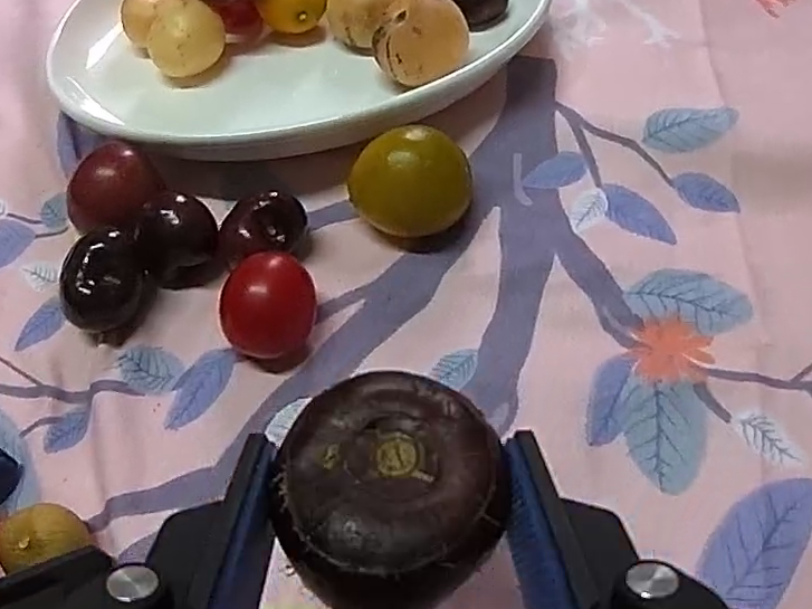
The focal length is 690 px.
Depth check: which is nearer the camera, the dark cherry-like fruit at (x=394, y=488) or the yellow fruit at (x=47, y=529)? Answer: dark cherry-like fruit
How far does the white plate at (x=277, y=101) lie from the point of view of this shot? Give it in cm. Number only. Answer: 29.8
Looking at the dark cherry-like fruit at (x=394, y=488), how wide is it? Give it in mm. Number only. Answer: 41
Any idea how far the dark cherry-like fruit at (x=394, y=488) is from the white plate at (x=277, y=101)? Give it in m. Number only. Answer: 0.229
